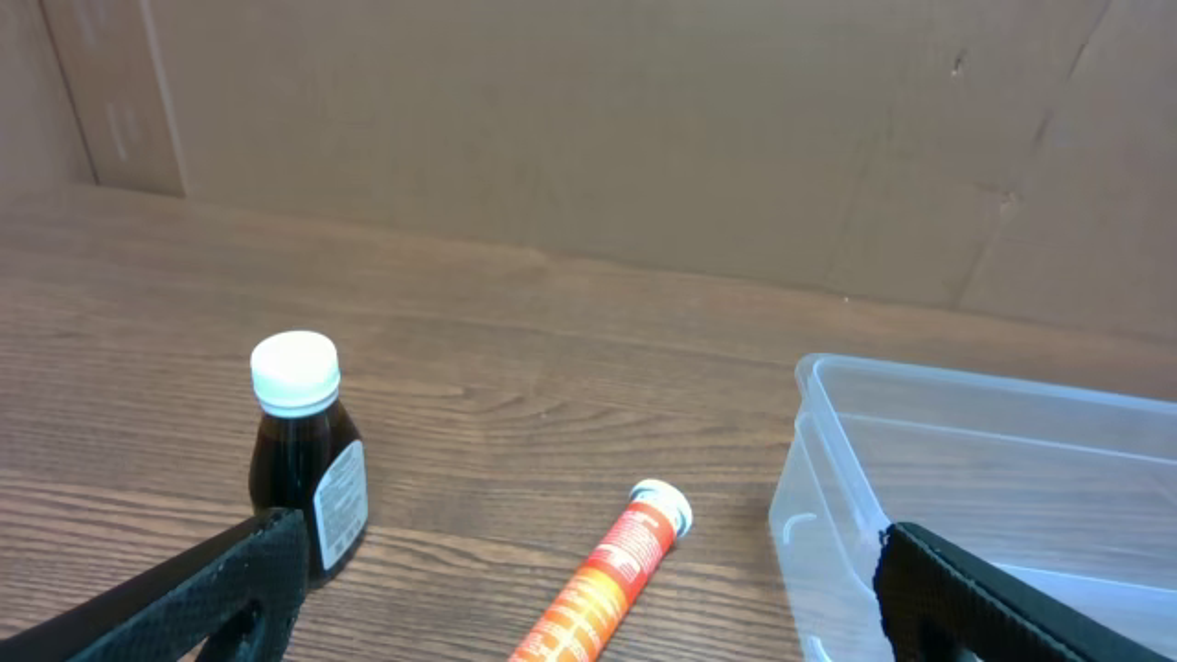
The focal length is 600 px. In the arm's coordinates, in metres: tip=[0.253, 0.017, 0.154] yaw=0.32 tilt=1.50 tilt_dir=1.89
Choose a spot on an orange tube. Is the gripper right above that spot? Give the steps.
Orange tube: pixel (571, 635)
Going straight down, the gripper lands: below the image
Error right in the image ~ 0.013 m
Error up in the image ~ 0.071 m
Image right, in the arm's axes = (cos(yaw), sin(yaw)) = (cos(0.32), sin(0.32)) = (0.949, 0.315)
Image up, in the arm's axes = (-sin(yaw), cos(yaw)) = (-0.315, 0.949)
Move = error right * image right + error up * image up = 0.013 * (0.949, 0.315) + 0.071 * (-0.315, 0.949) = (-0.010, 0.071) m
New position = tip + move = (0.253, 0.017) + (-0.010, 0.071) = (0.243, 0.088) m
Length of the move = sqrt((-0.010)**2 + 0.071**2) = 0.072 m
Lined up (within 0.02 m)? 0.072 >= 0.02, so no
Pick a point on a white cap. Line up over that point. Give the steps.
White cap: pixel (291, 361)
Going straight down, the gripper lands: below the image
Error right in the image ~ -0.100 m
Error up in the image ~ 0.113 m
Image right, in the arm's axes = (cos(yaw), sin(yaw)) = (cos(0.32), sin(0.32)) = (0.949, 0.315)
Image up, in the arm's axes = (-sin(yaw), cos(yaw)) = (-0.315, 0.949)
Move = error right * image right + error up * image up = -0.100 * (0.949, 0.315) + 0.113 * (-0.315, 0.949) = (-0.130, 0.076) m
New position = tip + move = (0.253, 0.017) + (-0.130, 0.076) = (0.123, 0.093) m
Length of the move = sqrt((-0.130)**2 + 0.076**2) = 0.151 m
Lined up to begin with (within 0.02 m)? 0.151 >= 0.02, so no
